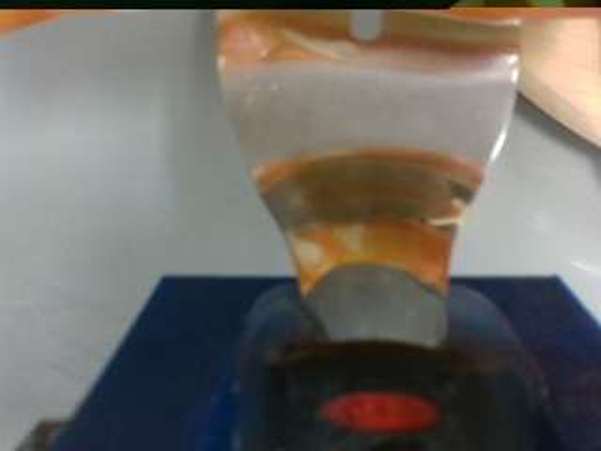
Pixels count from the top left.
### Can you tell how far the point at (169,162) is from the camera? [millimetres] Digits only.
375

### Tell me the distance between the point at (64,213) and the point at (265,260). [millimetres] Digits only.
130

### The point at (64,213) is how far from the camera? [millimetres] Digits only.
365

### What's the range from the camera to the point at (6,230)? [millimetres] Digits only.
360

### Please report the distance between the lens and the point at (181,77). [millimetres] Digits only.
386

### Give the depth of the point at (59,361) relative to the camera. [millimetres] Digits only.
343

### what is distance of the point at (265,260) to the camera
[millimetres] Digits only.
365

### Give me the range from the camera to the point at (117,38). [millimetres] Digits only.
394

